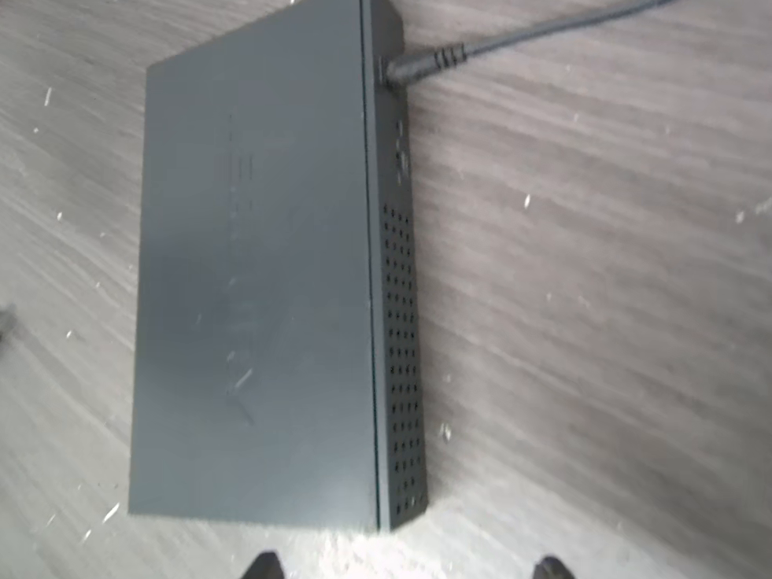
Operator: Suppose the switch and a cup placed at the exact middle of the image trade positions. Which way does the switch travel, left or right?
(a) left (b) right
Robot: b
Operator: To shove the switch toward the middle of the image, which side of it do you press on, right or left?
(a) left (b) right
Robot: a
